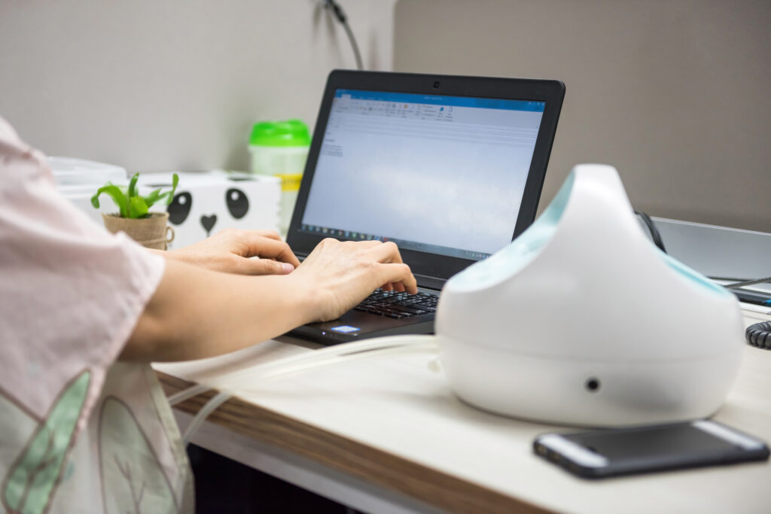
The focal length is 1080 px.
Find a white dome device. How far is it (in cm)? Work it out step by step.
Position in the image: (589, 321)
Endpoints: (439, 302), (742, 340)
Size in the image = sqrt((742 - 439)**2 + (340 - 302)**2) = 305 px
Actual size ~ 18.5 cm
Distance = focal length * actual size / size in the image = 1080 * 18.5 / 305 = 65.5 cm
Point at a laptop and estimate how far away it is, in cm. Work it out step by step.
Position in the image: (421, 181)
Endpoints: (289, 333), (522, 79)
Size in the image = sqrt((522 - 289)**2 + (333 - 79)**2) = 345 px
Actual size ~ 31.3 cm
Distance = focal length * actual size / size in the image = 1080 * 31.3 / 345 = 98.0 cm
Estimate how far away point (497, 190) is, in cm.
94.7
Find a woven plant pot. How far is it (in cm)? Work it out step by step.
Position in the image: (142, 229)
Endpoints: (102, 218), (173, 235)
Size in the image = sqrt((173 - 102)**2 + (235 - 218)**2) = 73 px
Actual size ~ 6.8 cm
Distance = focal length * actual size / size in the image = 1080 * 6.8 / 73 = 100.6 cm
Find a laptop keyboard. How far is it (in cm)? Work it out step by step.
Position in the image: (398, 303)
Endpoints: (353, 308), (436, 303)
Size in the image = sqrt((436 - 353)**2 + (308 - 303)**2) = 83 px
Actual size ~ 6.7 cm
Distance = focal length * actual size / size in the image = 1080 * 6.7 / 83 = 87.2 cm
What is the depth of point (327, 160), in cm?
105.6
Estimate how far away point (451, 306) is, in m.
0.687
